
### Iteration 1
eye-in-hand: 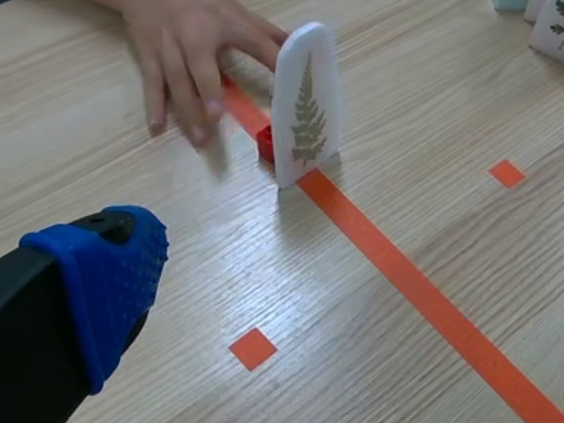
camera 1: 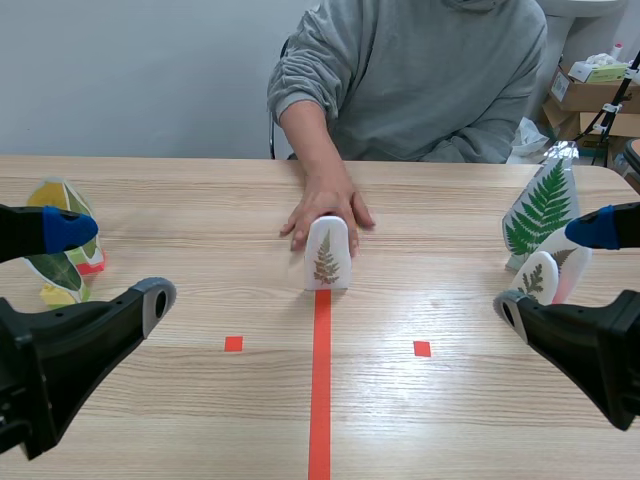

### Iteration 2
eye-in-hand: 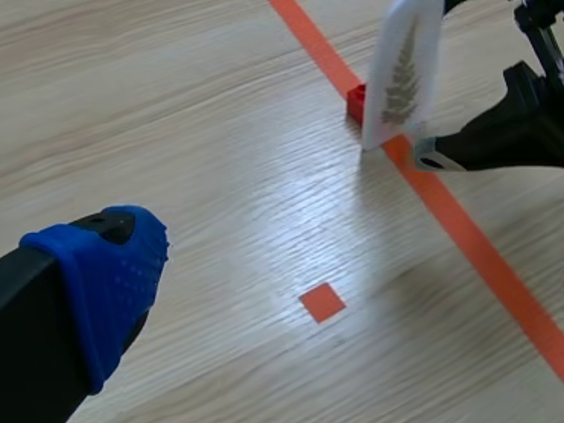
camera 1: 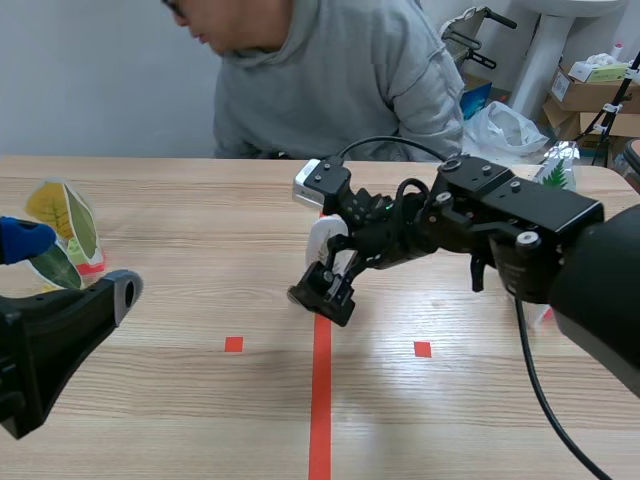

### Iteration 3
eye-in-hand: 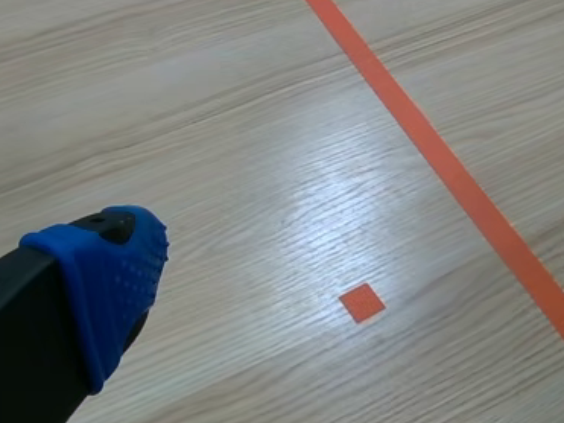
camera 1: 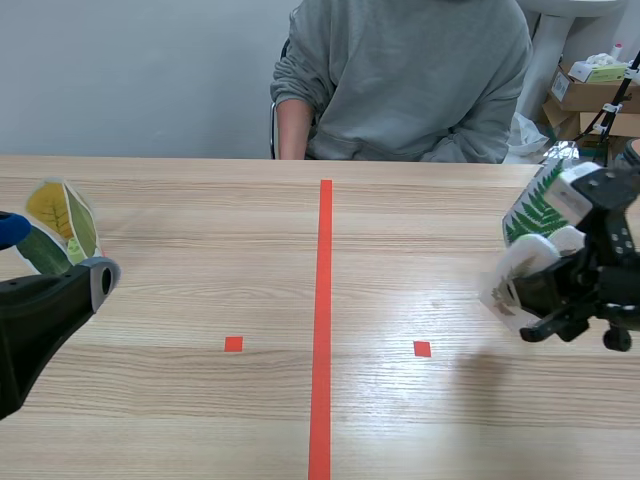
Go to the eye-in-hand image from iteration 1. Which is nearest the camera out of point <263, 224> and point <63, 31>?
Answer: Point <263, 224>.
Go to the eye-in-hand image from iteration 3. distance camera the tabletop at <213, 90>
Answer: 0.439 meters.
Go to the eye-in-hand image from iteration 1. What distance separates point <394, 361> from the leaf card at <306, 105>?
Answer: 0.159 meters.
